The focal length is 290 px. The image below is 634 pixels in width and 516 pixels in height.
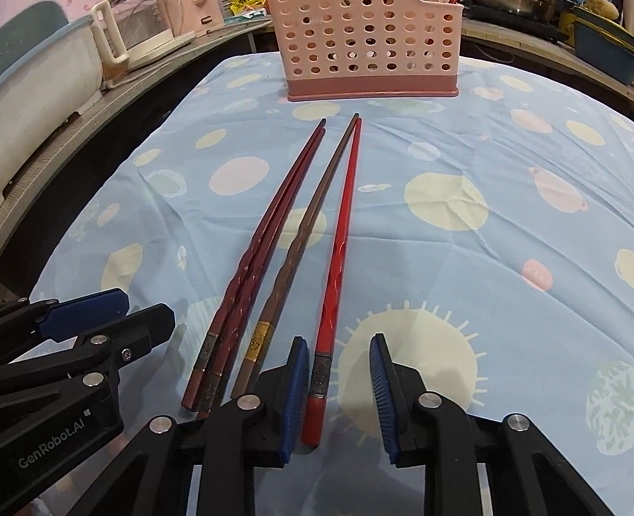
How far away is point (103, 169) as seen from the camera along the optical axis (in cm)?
56.7

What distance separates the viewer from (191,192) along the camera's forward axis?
0.214m

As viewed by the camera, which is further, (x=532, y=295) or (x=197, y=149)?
(x=197, y=149)

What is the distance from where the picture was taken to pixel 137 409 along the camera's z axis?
11.9 centimetres

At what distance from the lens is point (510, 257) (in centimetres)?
13.4

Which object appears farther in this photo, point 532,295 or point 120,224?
point 120,224

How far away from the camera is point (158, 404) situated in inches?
4.74

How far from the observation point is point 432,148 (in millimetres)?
197

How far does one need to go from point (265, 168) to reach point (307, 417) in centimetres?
17.3

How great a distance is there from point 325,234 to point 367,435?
0.347 ft

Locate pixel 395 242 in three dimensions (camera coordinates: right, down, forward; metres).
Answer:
(0.042, -0.008, 0.153)

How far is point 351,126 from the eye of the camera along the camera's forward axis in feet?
0.748

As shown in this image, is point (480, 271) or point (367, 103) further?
point (367, 103)

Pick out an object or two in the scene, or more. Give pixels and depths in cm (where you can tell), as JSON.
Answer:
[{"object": "blue box", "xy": [609, 48]}, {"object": "basket", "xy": [366, 29], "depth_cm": 21.2}]

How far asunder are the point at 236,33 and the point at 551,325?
2.226ft

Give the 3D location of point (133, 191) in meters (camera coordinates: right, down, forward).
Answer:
(-0.179, -0.066, 0.241)

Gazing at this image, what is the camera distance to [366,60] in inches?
9.34
